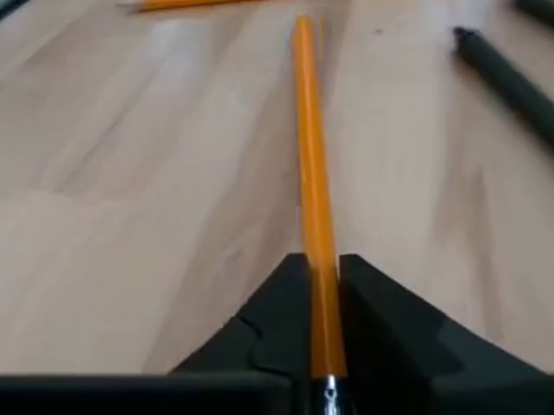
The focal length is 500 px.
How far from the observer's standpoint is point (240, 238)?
0.117m

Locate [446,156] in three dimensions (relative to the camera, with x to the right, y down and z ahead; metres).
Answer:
(0.045, -0.013, 0.129)

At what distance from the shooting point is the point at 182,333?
10.2cm

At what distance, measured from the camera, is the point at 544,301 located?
9.7 cm

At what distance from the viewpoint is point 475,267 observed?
10.4 centimetres

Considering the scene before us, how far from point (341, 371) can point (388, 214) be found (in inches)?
1.70

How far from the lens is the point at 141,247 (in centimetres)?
11.8

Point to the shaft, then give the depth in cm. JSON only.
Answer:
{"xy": [310, 218], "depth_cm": 11.4}

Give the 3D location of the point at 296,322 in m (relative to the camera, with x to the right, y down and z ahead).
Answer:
(0.003, 0.017, 0.073)

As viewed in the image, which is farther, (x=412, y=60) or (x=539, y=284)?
(x=412, y=60)

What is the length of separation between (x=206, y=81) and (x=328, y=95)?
42 millimetres

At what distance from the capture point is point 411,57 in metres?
0.162

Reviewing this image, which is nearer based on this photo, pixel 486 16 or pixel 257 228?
pixel 257 228

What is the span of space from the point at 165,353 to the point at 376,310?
46 mm

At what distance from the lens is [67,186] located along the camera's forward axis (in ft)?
0.442

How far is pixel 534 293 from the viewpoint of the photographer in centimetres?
9.8

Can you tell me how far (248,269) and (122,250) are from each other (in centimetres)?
3.1

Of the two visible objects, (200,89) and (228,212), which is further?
(200,89)
